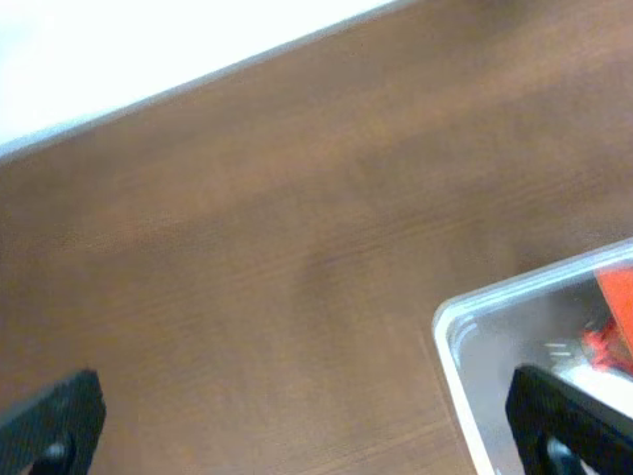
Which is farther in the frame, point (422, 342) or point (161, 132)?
point (161, 132)

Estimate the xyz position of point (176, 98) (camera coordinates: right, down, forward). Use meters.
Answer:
(-0.152, -0.151, 0.460)

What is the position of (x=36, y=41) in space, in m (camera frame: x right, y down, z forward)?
(-0.240, -0.168, 0.359)

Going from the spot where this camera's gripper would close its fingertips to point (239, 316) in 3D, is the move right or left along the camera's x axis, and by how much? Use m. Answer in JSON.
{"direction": "left", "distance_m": 0.069}

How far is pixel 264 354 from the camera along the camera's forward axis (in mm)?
387

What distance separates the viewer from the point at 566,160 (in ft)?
1.281

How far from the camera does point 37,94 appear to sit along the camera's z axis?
411 millimetres

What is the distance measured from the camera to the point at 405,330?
14.78 inches

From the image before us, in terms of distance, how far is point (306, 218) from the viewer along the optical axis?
41.1cm

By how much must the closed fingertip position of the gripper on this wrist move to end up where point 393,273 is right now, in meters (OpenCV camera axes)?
(0.072, -0.001, 0.293)

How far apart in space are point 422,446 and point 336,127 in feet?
0.983

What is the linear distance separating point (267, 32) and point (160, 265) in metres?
0.259

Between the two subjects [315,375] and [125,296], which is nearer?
[315,375]

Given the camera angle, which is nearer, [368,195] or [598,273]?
[598,273]

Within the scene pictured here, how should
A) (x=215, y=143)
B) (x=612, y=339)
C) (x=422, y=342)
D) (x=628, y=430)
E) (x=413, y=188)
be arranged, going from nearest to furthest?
(x=628, y=430) → (x=612, y=339) → (x=422, y=342) → (x=413, y=188) → (x=215, y=143)

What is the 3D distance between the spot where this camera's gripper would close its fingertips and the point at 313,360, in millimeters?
294

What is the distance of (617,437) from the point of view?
0.210ft

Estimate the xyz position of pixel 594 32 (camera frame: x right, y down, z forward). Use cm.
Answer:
(26.8, -19.8, 41.4)

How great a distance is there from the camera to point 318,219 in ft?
1.340

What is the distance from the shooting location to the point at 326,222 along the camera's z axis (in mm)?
407

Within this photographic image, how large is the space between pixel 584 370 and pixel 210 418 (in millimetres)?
309

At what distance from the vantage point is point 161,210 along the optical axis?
0.432m

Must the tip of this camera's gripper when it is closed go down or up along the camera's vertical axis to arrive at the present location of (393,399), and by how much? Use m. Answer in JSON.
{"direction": "down", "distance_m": 0.103}

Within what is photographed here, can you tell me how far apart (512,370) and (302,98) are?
320 millimetres

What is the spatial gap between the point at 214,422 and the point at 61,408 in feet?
1.085

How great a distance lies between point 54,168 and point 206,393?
297mm

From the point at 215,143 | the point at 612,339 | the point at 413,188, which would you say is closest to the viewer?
the point at 612,339
